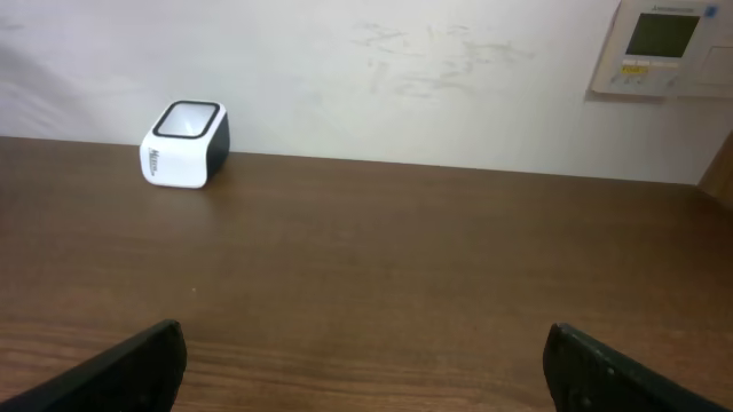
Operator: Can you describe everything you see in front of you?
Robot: A mostly empty dark brown wooden surface stretches out in front of a pale, slightly scuffed wall. A small white and black box-like device sits near the wall on the left, and a light-coloured control unit with a screen is mounted on the wall at the upper right. Two dark gripper fingers reach in from the bottom corners.
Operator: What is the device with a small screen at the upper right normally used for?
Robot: Controlling a building system, such as air conditioning
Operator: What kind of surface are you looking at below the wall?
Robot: It is a dark brown surface with a wood grain.
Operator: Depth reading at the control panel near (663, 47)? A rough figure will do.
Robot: Approximately 53 centimetres.
